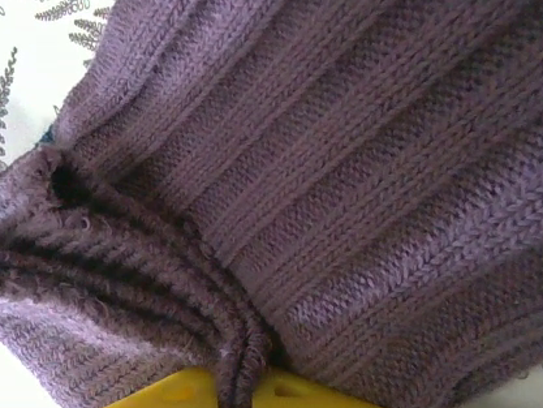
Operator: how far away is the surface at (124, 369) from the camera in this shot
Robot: 8.9 centimetres
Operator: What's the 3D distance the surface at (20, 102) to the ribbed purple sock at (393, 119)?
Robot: 9.5 centimetres
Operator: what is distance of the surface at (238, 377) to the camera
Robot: 8.0 centimetres
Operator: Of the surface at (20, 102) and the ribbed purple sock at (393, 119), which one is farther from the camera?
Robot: the surface at (20, 102)
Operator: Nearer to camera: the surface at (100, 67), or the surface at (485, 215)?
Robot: the surface at (485, 215)
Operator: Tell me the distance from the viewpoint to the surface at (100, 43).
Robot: 8.8 centimetres
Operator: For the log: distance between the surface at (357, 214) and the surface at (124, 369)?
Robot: 5.0 centimetres
